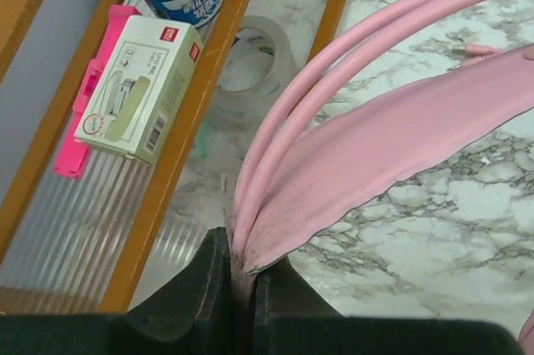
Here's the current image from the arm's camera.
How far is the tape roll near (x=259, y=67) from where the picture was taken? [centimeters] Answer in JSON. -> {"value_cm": 46.5}
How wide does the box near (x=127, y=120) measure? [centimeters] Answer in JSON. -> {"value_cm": 6.1}
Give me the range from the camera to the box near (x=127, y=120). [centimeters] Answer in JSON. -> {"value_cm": 31.0}
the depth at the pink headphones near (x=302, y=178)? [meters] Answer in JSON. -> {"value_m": 0.113}
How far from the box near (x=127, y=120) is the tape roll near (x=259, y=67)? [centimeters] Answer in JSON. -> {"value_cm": 19.9}
